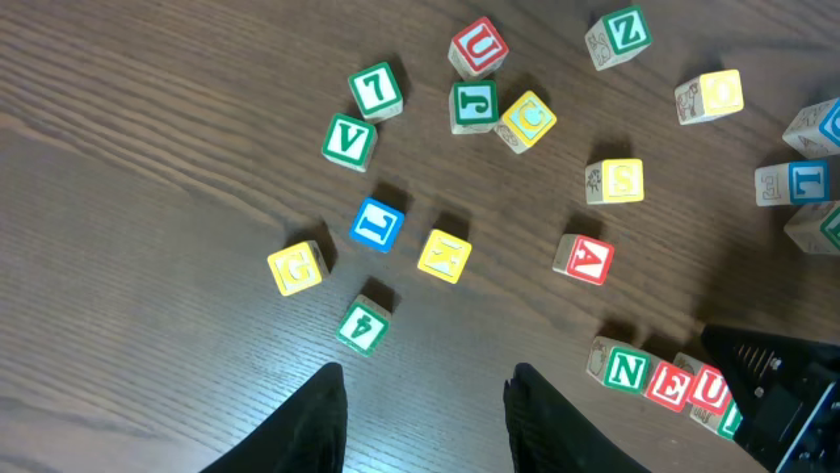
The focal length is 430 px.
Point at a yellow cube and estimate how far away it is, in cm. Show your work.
Position in the image: (448, 250)
Edge pixels: (424, 247), (465, 265)
Size in pixels = √((465 − 424)² + (265 − 247)²) = 45 px
Actual size ≈ 3.1 cm
Distance = focal length × actual size ÷ size in pixels = 430 × 3.1 ÷ 45 = 29.6 cm
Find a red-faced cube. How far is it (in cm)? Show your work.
Position in the image: (477, 47)
Edge pixels: (454, 66), (500, 36)
Size in pixels = √((500 − 454)² + (66 − 36)²) = 55 px
Actual size ≈ 3.8 cm
Distance = focal length × actual size ÷ size in pixels = 430 × 3.8 ÷ 55 = 29.7 cm
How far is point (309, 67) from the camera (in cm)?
32.3
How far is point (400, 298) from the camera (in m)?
0.329
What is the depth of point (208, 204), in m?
0.321
